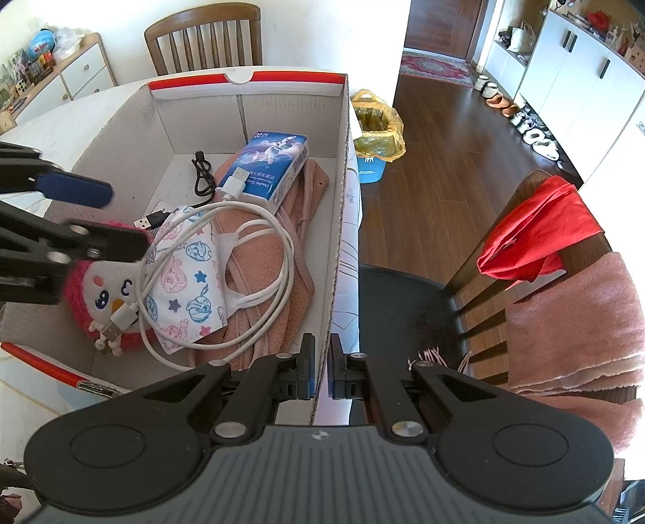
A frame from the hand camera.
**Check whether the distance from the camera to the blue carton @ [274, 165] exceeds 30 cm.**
No

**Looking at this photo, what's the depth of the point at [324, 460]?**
4.7 cm

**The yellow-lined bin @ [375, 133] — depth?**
104.0 cm

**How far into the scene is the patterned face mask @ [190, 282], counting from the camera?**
18.5 cm

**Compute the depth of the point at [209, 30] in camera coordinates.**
79.2 cm

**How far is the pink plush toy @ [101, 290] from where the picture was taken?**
16.5 cm

